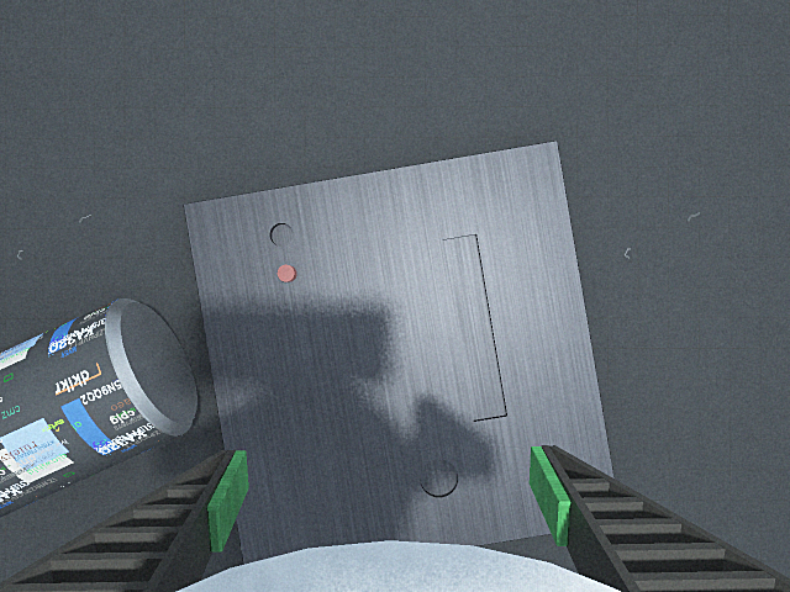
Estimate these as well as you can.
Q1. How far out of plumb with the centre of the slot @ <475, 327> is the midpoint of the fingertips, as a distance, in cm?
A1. 4.7 cm.

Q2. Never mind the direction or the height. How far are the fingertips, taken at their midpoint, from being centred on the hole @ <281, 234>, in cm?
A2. 9.3 cm.

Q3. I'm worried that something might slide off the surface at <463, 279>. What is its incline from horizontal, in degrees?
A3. 0 deg.

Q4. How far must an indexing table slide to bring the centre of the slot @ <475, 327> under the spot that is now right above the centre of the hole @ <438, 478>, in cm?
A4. 8.3 cm.

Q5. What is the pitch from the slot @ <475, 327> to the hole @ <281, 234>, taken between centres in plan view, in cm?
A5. 11.5 cm.

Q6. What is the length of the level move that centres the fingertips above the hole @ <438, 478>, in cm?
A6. 6.4 cm.

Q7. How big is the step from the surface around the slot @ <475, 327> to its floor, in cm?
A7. 0.4 cm.

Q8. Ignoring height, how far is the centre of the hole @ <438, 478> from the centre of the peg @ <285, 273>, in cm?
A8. 13.5 cm.

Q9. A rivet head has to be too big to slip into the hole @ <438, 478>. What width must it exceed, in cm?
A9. 2.1 cm.

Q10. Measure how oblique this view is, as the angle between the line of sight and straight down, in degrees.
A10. 1 deg.

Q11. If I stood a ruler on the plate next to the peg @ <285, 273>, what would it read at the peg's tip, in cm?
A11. 0.8 cm.

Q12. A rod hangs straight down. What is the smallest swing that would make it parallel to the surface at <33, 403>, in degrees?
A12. 83 deg.

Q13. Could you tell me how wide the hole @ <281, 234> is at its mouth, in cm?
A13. 1.3 cm.

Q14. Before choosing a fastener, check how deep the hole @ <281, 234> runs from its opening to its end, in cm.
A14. 0.5 cm.

